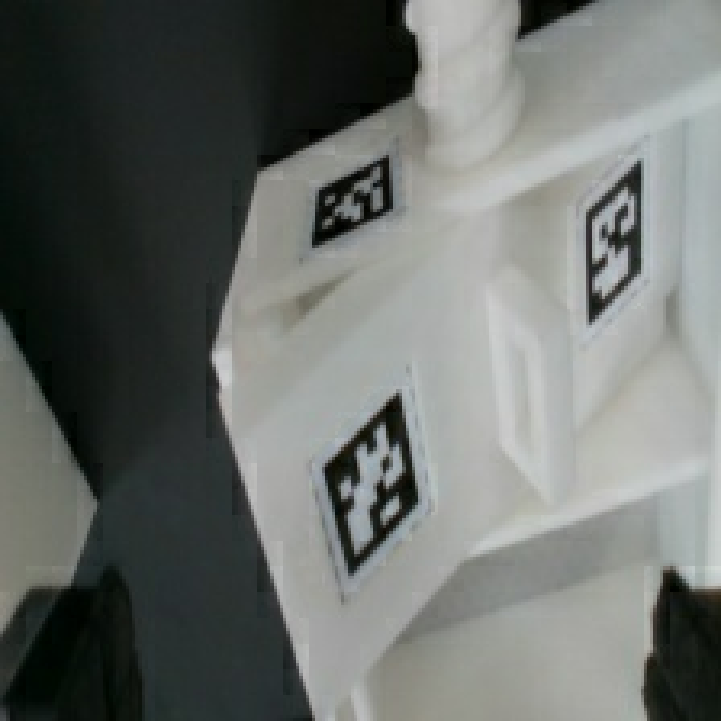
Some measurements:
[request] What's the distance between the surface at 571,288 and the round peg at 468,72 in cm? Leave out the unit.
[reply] 4.6
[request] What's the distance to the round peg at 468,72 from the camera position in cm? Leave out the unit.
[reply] 10.8
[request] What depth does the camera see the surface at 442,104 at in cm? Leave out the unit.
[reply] 11.2
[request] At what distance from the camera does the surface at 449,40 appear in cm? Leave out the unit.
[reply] 10.8
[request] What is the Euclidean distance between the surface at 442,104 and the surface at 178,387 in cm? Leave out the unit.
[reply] 11.4
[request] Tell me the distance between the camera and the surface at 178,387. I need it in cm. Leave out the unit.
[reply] 18.0
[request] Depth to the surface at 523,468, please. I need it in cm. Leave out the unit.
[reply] 12.4
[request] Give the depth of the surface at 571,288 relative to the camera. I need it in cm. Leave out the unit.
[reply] 13.1
